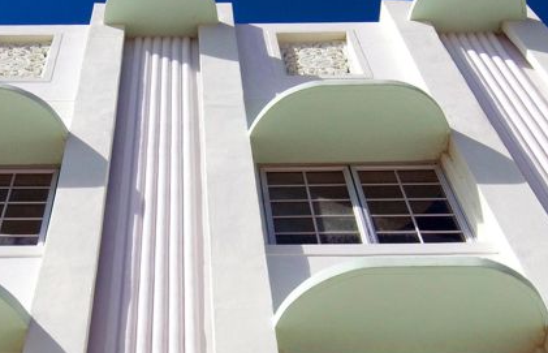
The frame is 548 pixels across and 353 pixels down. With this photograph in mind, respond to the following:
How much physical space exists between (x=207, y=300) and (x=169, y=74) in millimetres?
5062

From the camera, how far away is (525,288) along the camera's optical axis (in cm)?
769

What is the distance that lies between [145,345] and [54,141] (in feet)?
12.9

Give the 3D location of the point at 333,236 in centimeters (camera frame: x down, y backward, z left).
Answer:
(68, -989, -66)

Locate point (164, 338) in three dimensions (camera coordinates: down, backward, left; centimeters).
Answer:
(143, -757, 96)

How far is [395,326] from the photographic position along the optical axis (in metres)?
7.91

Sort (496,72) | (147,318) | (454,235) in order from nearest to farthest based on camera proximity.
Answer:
(147,318) → (454,235) → (496,72)

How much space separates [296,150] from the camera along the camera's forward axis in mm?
11029

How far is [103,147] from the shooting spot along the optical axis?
10149 millimetres

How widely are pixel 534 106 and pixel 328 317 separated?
216 inches

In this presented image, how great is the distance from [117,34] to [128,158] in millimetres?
3346

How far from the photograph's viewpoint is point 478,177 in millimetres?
10051

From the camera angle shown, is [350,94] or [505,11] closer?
[350,94]

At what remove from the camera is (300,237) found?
32.4ft

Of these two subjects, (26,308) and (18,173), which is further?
(18,173)

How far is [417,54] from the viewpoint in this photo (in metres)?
12.7

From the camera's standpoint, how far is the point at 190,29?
44.2ft

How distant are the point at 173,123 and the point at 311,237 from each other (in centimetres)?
249

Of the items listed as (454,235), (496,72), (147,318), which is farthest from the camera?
(496,72)

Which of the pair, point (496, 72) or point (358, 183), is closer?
point (358, 183)

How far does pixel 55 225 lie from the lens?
344 inches

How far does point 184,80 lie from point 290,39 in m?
2.30

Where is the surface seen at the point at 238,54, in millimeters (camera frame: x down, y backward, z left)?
(-1754, -12829, 526)
